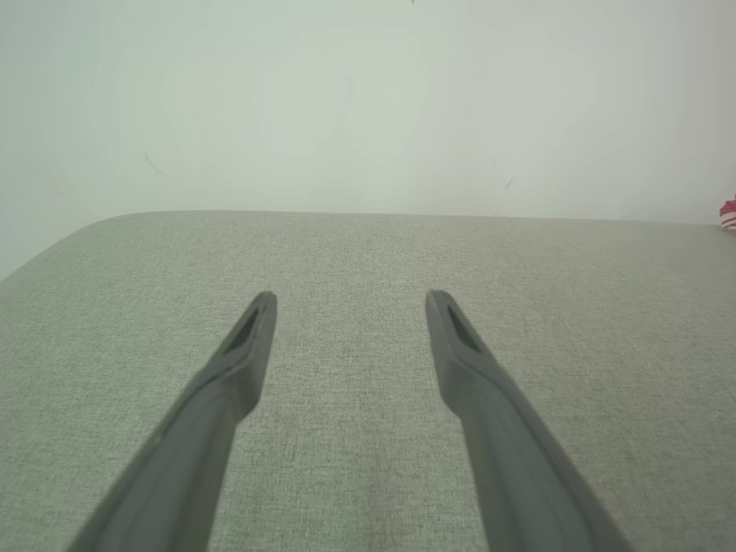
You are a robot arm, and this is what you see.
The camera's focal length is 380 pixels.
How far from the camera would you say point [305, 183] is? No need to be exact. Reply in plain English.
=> Estimated at 62 cm.
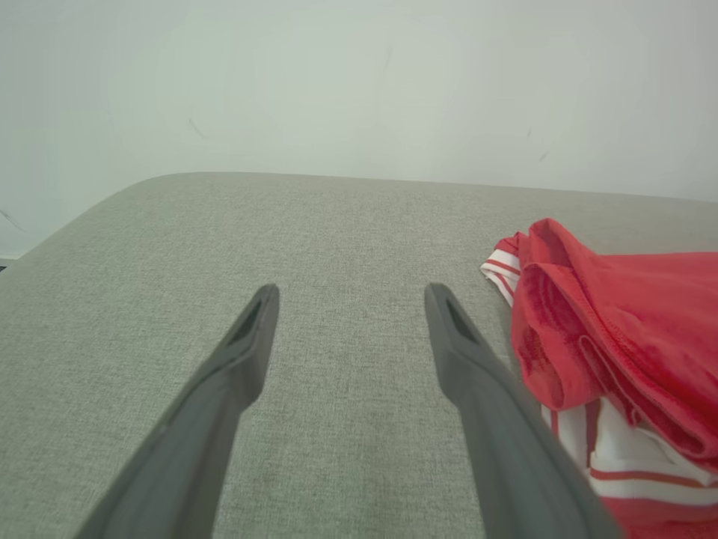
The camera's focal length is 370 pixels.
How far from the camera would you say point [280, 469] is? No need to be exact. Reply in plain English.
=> Estimated at 17 cm.
